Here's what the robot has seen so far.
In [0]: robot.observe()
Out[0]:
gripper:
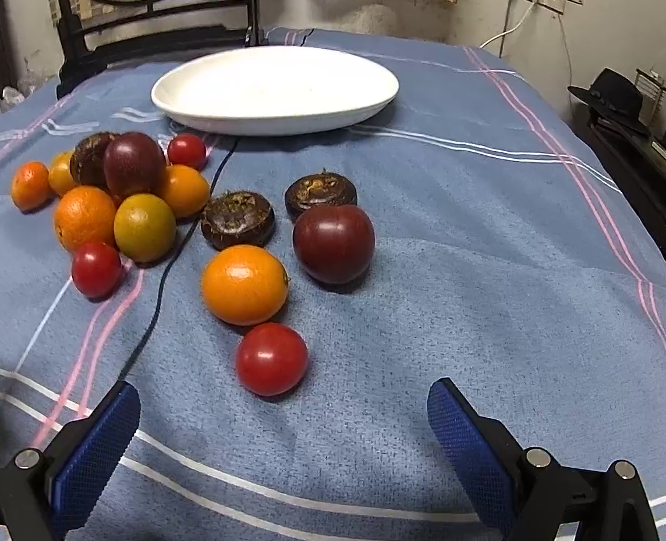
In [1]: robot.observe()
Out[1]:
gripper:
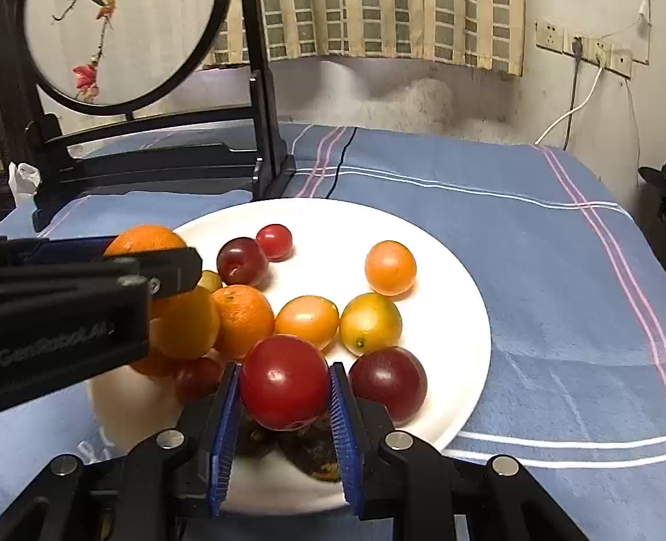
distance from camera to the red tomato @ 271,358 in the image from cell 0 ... 13.4 cm
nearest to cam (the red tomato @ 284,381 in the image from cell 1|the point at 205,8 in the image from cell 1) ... the red tomato @ 284,381 in the image from cell 1
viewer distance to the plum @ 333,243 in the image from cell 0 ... 16.7 cm
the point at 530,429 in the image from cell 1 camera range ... 17.6 cm
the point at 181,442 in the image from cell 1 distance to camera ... 6.8 cm
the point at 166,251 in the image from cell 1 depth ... 12.1 cm
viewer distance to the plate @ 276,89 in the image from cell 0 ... 37.1 cm
